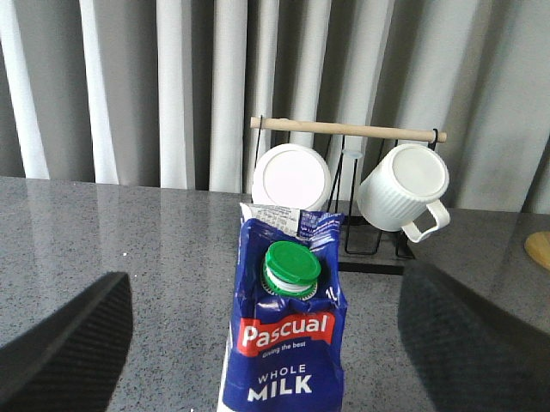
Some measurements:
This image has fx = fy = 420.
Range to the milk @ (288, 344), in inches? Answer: Approx. 8.7 inches.
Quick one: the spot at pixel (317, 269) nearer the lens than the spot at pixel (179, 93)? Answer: Yes.
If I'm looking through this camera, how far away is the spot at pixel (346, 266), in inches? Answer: Approx. 21.3 inches.
